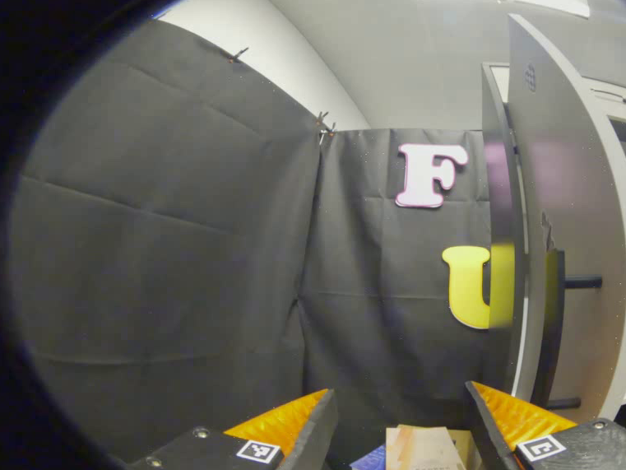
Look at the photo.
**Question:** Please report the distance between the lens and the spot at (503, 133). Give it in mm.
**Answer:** 356 millimetres

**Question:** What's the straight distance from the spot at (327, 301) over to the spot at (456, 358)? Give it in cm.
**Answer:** 52.8 centimetres

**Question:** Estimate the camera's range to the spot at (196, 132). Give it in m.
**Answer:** 0.726 metres

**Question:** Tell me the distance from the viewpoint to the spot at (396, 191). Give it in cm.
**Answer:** 100.9 centimetres

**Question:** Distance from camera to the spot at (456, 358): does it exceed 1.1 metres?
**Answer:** No

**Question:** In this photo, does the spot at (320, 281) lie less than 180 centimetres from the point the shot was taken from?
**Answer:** Yes

